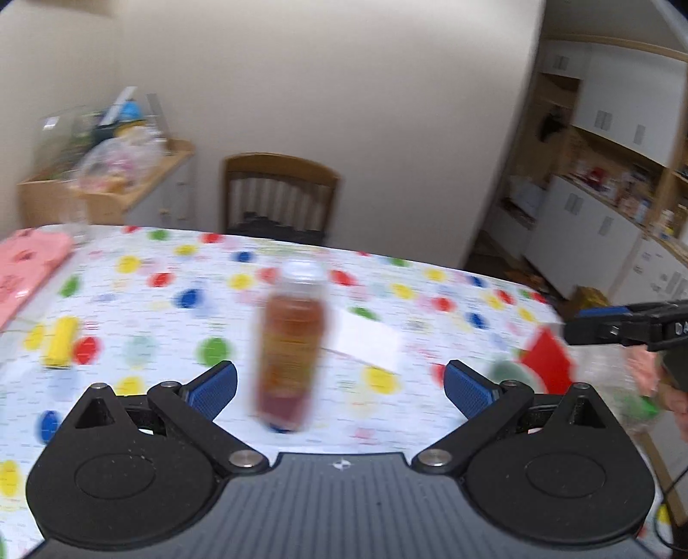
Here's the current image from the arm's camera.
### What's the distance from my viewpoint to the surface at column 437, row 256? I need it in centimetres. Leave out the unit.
145

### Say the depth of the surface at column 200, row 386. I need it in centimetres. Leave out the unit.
10

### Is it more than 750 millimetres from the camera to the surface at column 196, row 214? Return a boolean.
True

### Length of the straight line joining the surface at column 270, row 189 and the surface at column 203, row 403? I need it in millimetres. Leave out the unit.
1142

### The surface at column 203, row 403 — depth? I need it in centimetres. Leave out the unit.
10

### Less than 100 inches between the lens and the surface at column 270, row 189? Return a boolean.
True

